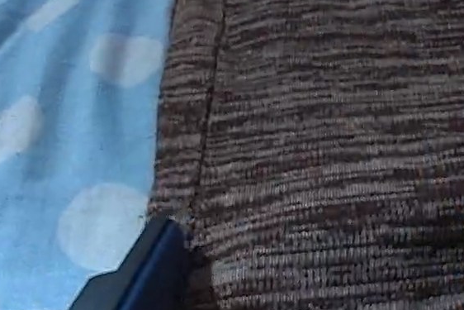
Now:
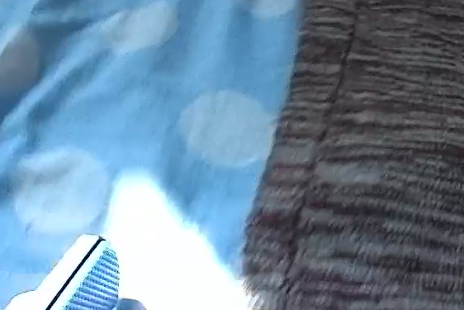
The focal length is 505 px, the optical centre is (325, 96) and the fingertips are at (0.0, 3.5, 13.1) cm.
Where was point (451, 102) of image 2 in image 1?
[329, 145]
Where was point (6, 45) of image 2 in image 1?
out of view
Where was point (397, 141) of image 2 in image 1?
[265, 219]
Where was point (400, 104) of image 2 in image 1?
[270, 167]
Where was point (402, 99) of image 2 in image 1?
[271, 159]
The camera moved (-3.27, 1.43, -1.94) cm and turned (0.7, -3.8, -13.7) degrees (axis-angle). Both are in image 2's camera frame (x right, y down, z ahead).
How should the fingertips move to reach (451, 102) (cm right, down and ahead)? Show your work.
Match in image 1: (329, 145)
Lens distortion: small
Without the rotation = (329, 145) rotated by (-0.7, 3.8, 13.7) degrees = (350, 155)
Disparity in x = 350 - 451 = -101 px
Pixels from centre = 350 - 325 = 25 px
Depth = (focal length * move right - pixels from centre * move ahead) / disparity = (505 * (-3.27) - 25 * (-1.94)) / (-101) = (-1651.35 - (-48.5)) / (-101) = -1602.85 / (-101) = 15.9 cm
Right of the camera = (x - centre x) * depth / focal length = (451 - 325) * 15.9 / 505 = 4.0 cm
Down from the camera = (y - centre y) * depth / focal length = (102 - 96) * 15.9 / 505 = 0.2 cm
From the fingertips = (right, down, depth) - fingertips = (4.0, 0.2, 15.9) - (0.0, 3.5, 13.1) = (4.0, -3.3, 2.8) cm
Between the fingers? no
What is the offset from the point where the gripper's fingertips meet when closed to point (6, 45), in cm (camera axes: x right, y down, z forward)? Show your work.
Match in image 1: out of view, so can't triangulate
Depth ~ 15.3 cm
Right of the camera ~ -11.3 cm
Down from the camera ~ -1.8 cm
From the fingertips = (right, down, depth) - fingertips = (-11.3, -1.8, 15.3) - (0.0, 3.5, 13.1) = (-11.3, -5.3, 2.2) cm
Between the fingers? no
